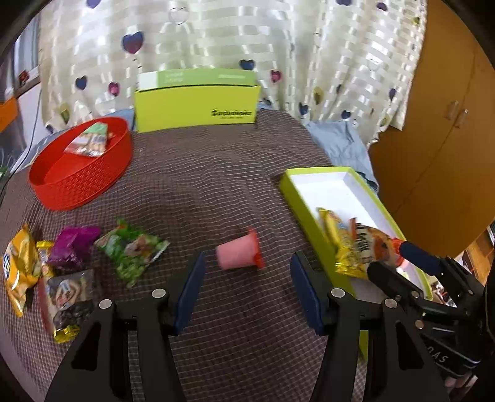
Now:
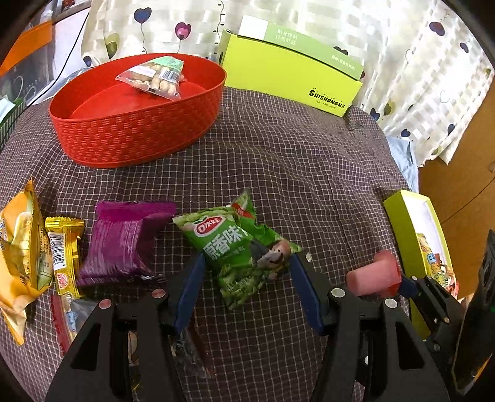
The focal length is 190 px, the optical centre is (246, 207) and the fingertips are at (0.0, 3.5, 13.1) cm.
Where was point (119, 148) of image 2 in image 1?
[71, 197]
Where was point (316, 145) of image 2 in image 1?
[204, 158]
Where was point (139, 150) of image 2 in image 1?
[83, 195]
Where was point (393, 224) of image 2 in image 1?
[290, 203]
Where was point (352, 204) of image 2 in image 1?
[234, 196]
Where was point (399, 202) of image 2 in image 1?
[287, 181]
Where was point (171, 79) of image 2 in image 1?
[99, 142]
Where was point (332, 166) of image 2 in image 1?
[215, 171]
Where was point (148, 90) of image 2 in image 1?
[85, 155]
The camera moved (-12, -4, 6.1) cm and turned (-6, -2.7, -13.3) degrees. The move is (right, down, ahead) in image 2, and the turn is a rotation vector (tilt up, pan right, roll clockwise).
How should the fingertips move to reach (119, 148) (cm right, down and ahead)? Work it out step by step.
In image 1: (71, 197)
Lens distortion: too large to triangulate
Estimated depth ≈ 12.1 cm
Right of the camera ≈ -10.0 cm
Down from the camera ≈ -4.7 cm
From the fingertips = (right, down, depth) − fingertips = (-10.0, -4.7, 12.1) − (0.0, 3.5, 13.1) = (-10.0, -8.2, -1.0) cm
Between the fingers? no
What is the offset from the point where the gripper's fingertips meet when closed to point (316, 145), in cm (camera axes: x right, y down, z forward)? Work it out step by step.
In image 1: (204, 158)
Lens distortion: too large to triangulate
Estimated depth ≈ 21.7 cm
Right of the camera ≈ 8.8 cm
Down from the camera ≈ -7.7 cm
From the fingertips = (right, down, depth) − fingertips = (8.8, -7.7, 21.7) − (0.0, 3.5, 13.1) = (8.8, -11.2, 8.6) cm
Between the fingers? no
